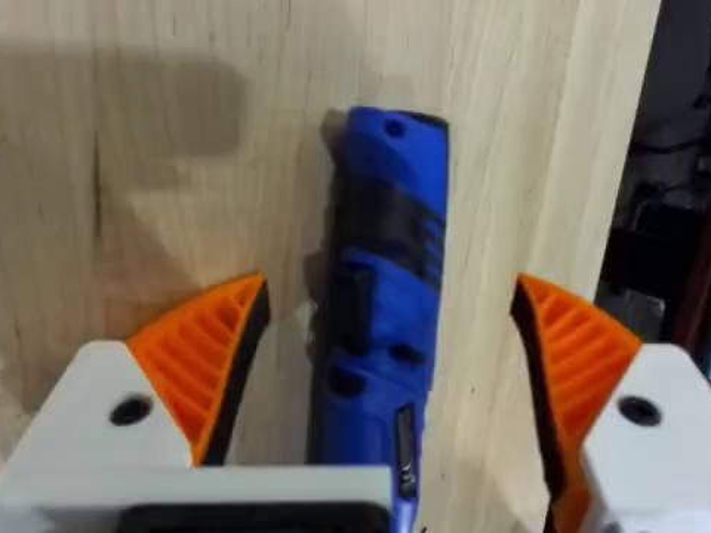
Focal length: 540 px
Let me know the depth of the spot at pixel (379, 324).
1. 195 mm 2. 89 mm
1

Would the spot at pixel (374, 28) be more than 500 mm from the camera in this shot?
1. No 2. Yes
1

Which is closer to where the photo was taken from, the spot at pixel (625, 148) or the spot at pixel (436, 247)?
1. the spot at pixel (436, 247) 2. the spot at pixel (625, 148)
1

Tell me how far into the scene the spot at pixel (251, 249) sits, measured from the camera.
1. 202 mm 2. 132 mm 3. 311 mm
1

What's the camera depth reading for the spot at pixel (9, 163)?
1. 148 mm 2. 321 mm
1

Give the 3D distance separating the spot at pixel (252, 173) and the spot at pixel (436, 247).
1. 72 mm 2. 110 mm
1

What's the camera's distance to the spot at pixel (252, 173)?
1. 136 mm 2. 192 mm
2

